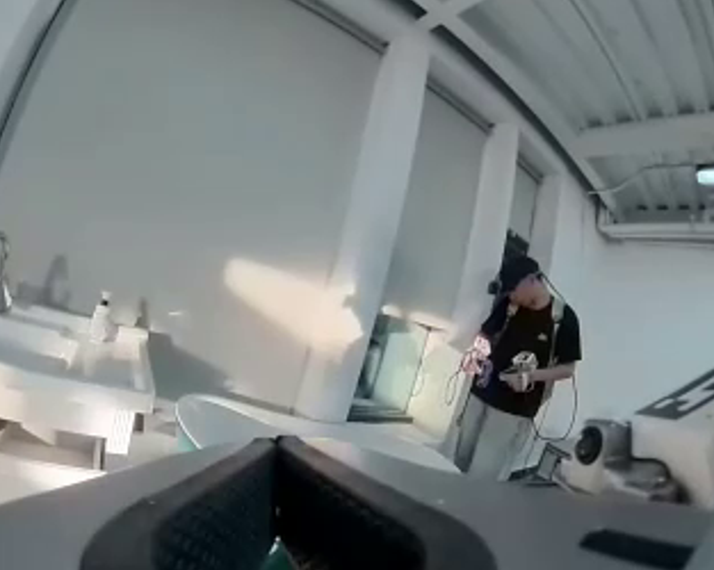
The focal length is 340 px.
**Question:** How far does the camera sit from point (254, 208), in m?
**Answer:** 1.383

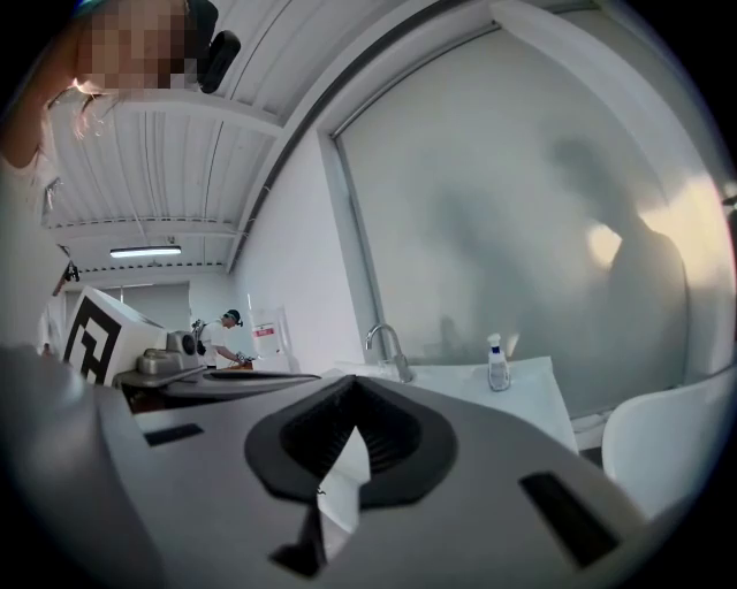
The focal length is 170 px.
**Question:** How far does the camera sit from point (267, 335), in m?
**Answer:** 1.471

